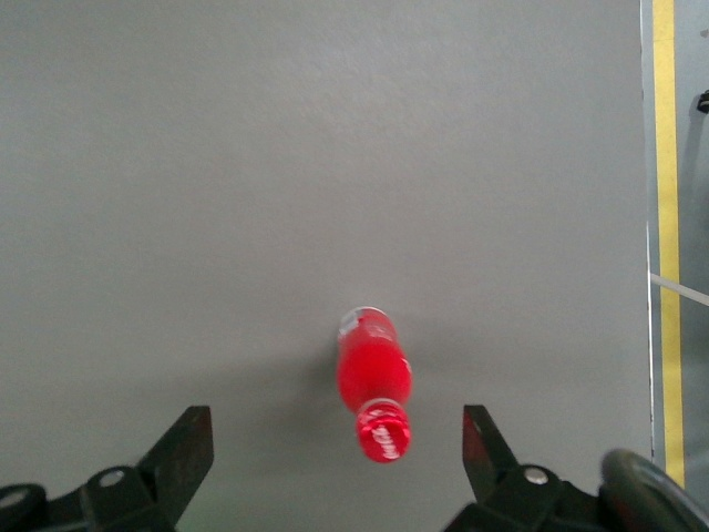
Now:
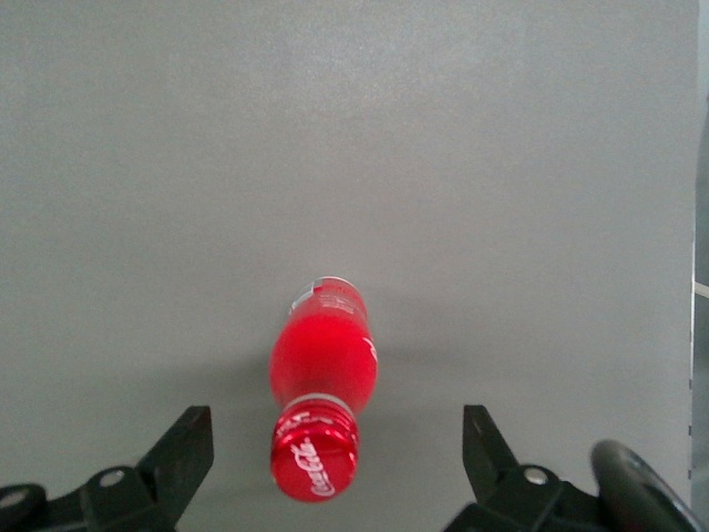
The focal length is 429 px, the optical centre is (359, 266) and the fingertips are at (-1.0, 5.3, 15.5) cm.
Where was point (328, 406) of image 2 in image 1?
[389, 405]
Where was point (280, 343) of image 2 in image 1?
[346, 363]
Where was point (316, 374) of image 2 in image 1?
[375, 385]
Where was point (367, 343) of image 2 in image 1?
[403, 361]
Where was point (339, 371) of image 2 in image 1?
[389, 382]
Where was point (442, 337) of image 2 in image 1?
[453, 350]
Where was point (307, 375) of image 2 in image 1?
[369, 385]
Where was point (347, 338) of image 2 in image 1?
[390, 359]
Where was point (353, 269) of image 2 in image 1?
[383, 301]
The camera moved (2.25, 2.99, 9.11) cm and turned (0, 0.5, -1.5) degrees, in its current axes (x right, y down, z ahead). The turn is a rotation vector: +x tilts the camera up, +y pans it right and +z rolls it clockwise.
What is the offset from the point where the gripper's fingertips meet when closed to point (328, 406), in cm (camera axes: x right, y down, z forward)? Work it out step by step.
Same point in image 1: (389, 405)
Lens distortion: small
Corrected for the turn = (389, 405) rotated by (0, -0.5, 1.5) degrees = (382, 406)
Disparity in x = 382 - 328 = 54 px
Pixels from centre = 382 - 359 = 23 px
Depth = (focal length · move right - pixels from centre · move ahead) / disparity = (429 · 2.25 - 23 · 9.11) / 54 = (965.25 - 209.53) / 54 = 755.72 / 54 = 14.0 cm
Right of the camera = (x - centre x) · depth / focal length = (328 - 359) · 14.0 / 429 = -1.0 cm
Down from the camera = (y - centre y) · depth / focal length = (406 - 266) · 14.0 / 429 = 4.6 cm
From the fingertips = (right, down, depth) - fingertips = (-1.0, 4.6, 14.0) - (-1.0, 5.3, 15.5) = (0.0, -0.7, -1.5) cm
Would closing now pinch that exact spot? yes
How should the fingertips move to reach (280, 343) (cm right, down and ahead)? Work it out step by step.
Same point in image 1: (346, 363)
Lens distortion: small
Corrected for the turn = (346, 363) rotated by (0, -0.5, 1.5) degrees = (340, 363)
Disparity in x = 340 - 280 = 60 px
Pixels from centre = 340 - 359 = -19 px
Depth = (focal length · move right - pixels from centre · move ahead) / disparity = (429 · 2.25 - (-19) · 9.11) / 60 = (965.25 - (-173.09)) / 60 = 1138.34 / 60 = 19.0 cm
Right of the camera = (x - centre x) · depth / focal length = (280 - 359) · 19.0 / 429 = -3.5 cm
Down from the camera = (y - centre y) · depth / focal length = (343 - 266) · 19.0 / 429 = 3.4 cm
From the fingertips = (right, down, depth) - fingertips = (-3.5, 3.4, 19.0) - (-1.0, 5.3, 15.5) = (-2.5, -1.9, 3.5) cm
Would closing now pinch that exact spot? no
